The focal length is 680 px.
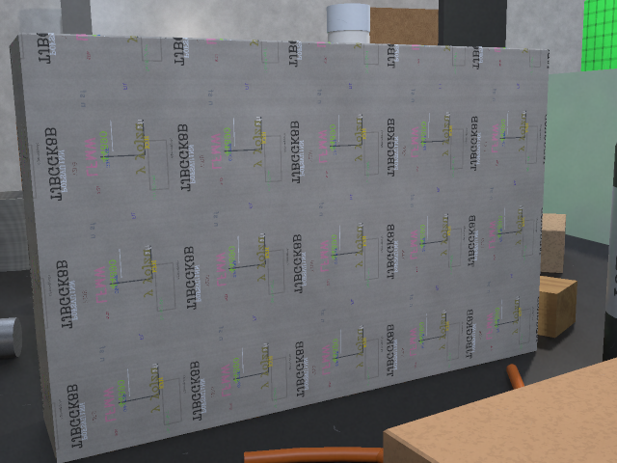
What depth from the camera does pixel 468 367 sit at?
428 mm

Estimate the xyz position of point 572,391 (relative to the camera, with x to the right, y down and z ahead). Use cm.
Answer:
(8.7, 5.3, 22.5)

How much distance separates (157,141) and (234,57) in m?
0.056

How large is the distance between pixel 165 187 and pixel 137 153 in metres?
0.021

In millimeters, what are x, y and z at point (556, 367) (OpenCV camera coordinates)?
(156, 85, 428)

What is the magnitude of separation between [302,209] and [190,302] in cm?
7.5

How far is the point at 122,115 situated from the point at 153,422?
150 millimetres

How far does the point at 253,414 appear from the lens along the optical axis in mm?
363

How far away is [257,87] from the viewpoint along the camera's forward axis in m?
0.337

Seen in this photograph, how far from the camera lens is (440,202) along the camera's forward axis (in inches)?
15.70

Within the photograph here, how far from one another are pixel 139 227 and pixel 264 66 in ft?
0.328

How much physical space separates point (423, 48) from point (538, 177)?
0.390 ft

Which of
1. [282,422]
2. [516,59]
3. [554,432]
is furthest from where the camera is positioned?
[516,59]

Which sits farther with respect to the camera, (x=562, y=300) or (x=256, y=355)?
(x=562, y=300)

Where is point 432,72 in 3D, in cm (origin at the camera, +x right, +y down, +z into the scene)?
(7.0, -8.9, 38.3)

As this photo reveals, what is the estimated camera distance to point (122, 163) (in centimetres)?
31.2

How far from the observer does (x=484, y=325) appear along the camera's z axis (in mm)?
429

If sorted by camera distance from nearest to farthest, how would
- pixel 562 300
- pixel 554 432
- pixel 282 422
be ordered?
1. pixel 554 432
2. pixel 282 422
3. pixel 562 300

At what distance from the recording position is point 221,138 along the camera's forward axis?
1.088 ft

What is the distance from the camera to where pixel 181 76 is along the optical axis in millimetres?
318

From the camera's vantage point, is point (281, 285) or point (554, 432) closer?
point (554, 432)

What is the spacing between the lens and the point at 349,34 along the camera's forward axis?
456 millimetres

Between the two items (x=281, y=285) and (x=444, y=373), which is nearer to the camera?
(x=281, y=285)
